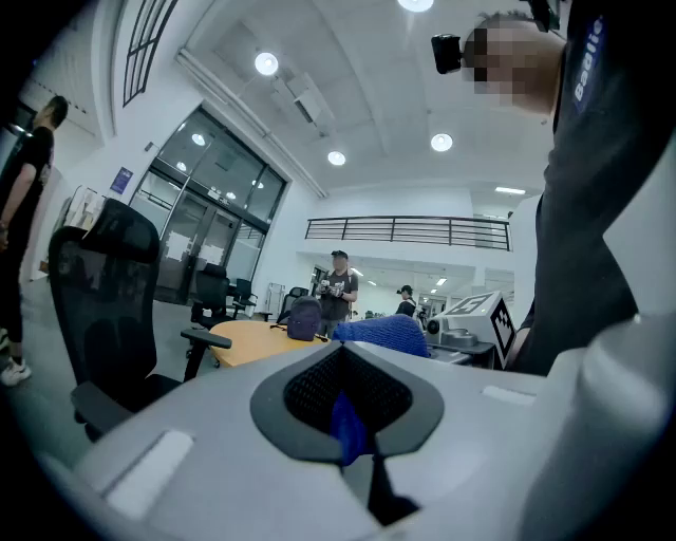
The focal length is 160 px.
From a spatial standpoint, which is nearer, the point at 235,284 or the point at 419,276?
the point at 235,284

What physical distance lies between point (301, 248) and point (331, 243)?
3.736 ft

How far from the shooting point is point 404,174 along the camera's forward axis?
443.5 centimetres

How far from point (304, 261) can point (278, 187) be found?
273.5cm

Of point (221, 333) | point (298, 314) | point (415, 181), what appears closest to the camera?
point (221, 333)

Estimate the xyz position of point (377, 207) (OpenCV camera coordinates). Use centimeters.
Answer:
(112.5, -178.7, 462.0)

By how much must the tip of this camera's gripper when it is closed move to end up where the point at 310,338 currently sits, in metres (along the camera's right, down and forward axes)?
(-0.244, 0.507, 1.047)

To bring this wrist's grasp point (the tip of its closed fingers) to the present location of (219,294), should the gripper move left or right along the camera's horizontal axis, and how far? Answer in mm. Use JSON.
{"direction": "left", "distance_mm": 1652}

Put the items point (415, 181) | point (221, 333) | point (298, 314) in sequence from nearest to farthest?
point (221, 333) → point (298, 314) → point (415, 181)

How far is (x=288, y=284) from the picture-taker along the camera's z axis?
5213 millimetres

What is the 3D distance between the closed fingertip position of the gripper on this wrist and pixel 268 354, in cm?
86.7

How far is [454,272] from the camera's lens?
3666mm

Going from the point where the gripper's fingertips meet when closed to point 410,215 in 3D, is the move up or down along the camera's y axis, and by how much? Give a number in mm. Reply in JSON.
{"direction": "up", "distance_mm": 1481}

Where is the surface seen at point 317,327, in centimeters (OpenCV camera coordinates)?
(-18.6, 48.8, 122.3)

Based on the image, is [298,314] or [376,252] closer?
[298,314]

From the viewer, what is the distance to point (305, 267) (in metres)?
5.855

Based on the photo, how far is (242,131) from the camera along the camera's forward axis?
291.0 cm

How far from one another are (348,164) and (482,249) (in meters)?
4.537

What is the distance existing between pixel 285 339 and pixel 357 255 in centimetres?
352.7

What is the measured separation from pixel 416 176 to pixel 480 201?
2.037 metres

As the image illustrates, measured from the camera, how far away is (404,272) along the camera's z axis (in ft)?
15.965

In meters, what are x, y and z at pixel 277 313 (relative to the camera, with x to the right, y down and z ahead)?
(-2.001, 1.491, 4.733)

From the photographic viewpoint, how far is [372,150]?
3998mm

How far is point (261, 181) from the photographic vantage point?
4173 millimetres

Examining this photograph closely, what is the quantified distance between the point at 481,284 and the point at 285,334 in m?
3.950

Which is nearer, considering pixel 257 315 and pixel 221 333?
pixel 221 333

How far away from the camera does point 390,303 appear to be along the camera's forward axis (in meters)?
6.298
